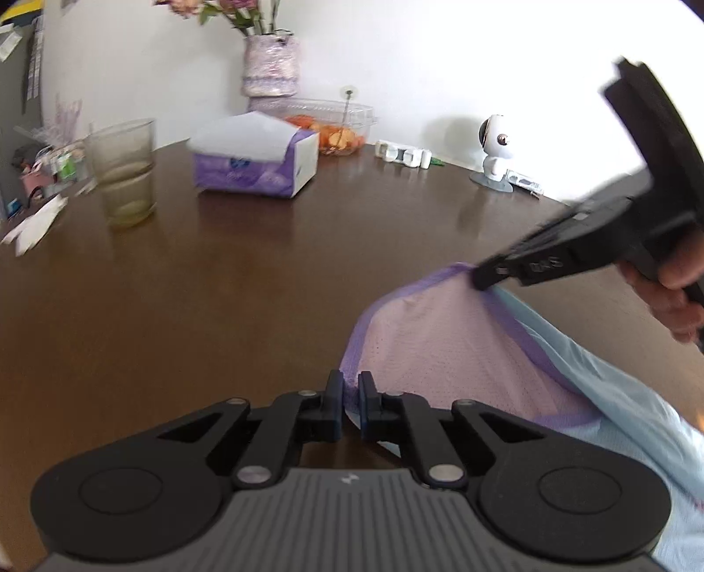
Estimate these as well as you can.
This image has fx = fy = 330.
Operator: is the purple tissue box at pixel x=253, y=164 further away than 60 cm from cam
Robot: No
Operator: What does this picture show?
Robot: A black gripper is close to a pink and light blue cloth item with purple trim on a dark brown table, with a second black gripper held by a hand on the right and household items further back.
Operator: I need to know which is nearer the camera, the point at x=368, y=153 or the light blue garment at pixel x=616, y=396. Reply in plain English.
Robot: The nearer one is the light blue garment at pixel x=616, y=396.
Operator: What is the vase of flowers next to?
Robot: A clear plastic container with orange things inside.
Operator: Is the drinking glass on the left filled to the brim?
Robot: No, it isn't.
